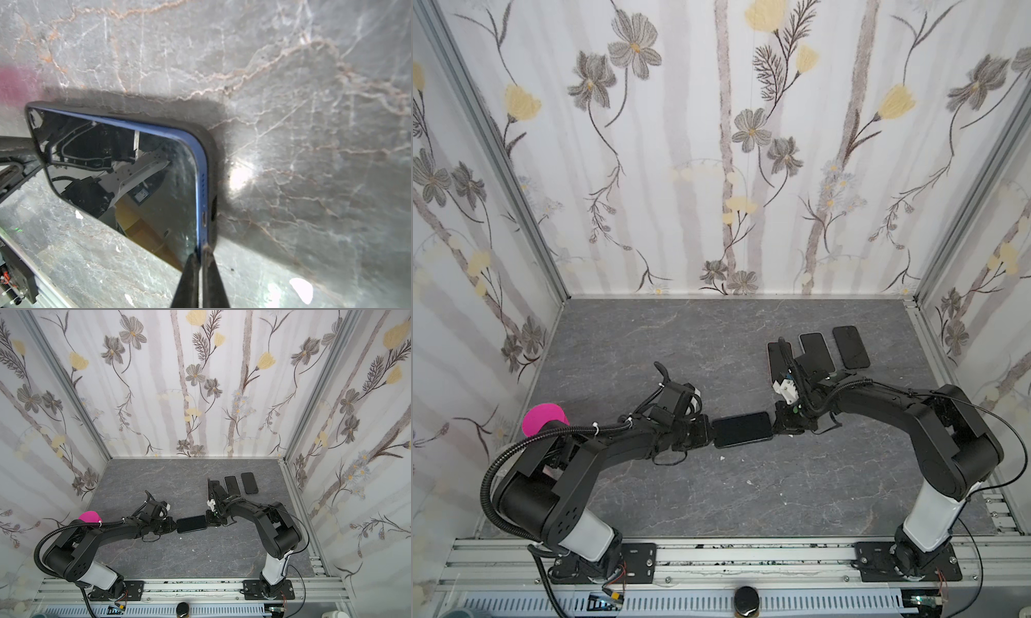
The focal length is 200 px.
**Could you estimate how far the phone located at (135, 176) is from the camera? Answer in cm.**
10.4 centimetres

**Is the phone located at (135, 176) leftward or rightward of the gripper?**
left

